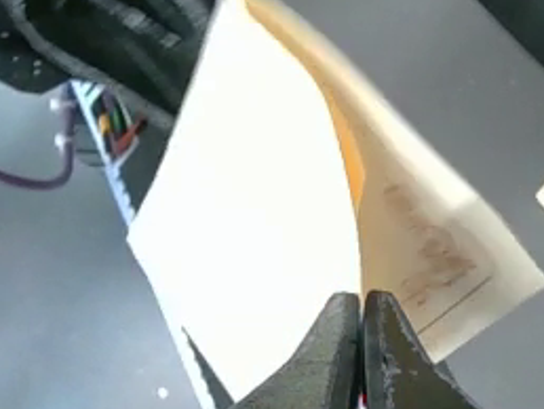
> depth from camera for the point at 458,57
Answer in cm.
40 cm
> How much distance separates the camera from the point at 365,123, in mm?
153 mm
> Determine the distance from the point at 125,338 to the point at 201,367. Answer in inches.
3 in
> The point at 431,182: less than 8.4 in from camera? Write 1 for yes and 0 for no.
1
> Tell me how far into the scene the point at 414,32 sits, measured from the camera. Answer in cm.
42 cm
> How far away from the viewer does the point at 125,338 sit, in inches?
23 in
